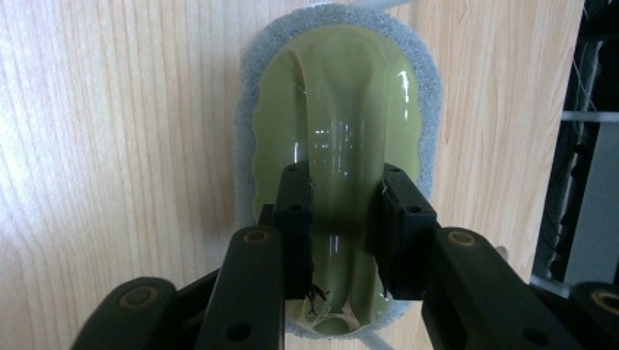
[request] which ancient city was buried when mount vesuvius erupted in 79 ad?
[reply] pompeii was buried, along with nearby towns like herculaneum.
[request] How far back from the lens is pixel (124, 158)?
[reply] 147 mm
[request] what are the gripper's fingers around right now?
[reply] they're around the glossy green handle of what looks like a scrubbing brush or sponge.
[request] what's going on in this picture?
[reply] a black two-fingered gripper is over a wood-grain surface with its fingers on either side of a shiny olive-green handle on a grey sponge-like pad.
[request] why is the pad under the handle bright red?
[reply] it isn't red, the pad is a bluish grey.
